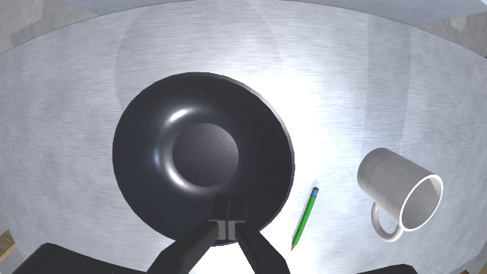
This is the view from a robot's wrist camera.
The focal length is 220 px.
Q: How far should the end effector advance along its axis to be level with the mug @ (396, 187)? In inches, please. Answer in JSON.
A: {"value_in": 1.4}
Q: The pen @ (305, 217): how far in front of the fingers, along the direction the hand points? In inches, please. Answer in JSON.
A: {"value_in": 4.0}
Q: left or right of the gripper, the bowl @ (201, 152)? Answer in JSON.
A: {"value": "left"}
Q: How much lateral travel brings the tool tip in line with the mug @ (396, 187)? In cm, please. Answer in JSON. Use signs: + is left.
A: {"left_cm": -16.1}
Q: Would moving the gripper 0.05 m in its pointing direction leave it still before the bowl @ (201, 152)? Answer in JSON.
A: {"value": true}
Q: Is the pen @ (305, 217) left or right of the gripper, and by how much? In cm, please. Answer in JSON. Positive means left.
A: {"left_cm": -8.7}
